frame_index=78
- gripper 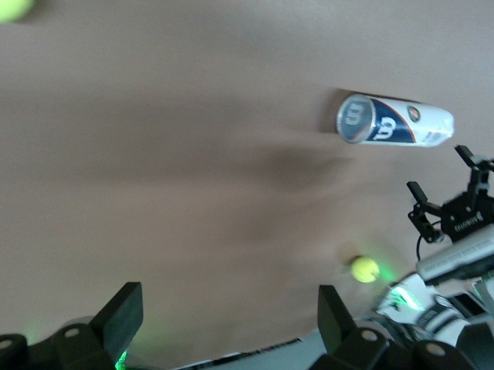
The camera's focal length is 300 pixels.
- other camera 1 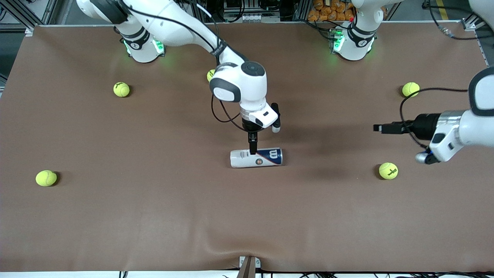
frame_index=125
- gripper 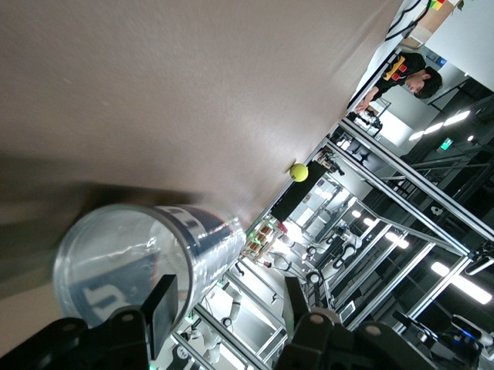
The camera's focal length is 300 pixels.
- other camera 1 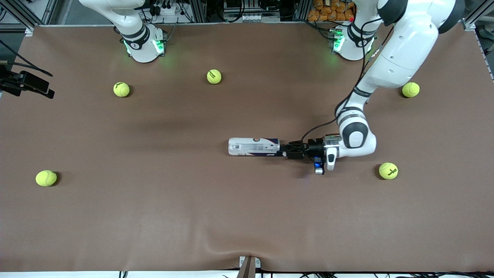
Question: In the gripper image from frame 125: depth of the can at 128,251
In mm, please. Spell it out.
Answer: two hundred eight millimetres

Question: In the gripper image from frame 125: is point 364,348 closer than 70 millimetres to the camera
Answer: no

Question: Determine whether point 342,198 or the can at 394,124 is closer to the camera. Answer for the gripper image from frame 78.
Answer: the can at 394,124

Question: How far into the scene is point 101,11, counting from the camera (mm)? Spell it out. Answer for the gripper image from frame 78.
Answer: three hundred five millimetres

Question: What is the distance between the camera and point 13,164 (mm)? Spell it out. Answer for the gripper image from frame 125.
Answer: one hundred three millimetres

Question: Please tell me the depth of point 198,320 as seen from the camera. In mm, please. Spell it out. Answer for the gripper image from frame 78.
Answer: six hundred ninety-four millimetres

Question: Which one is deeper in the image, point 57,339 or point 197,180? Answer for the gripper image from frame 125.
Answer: point 197,180

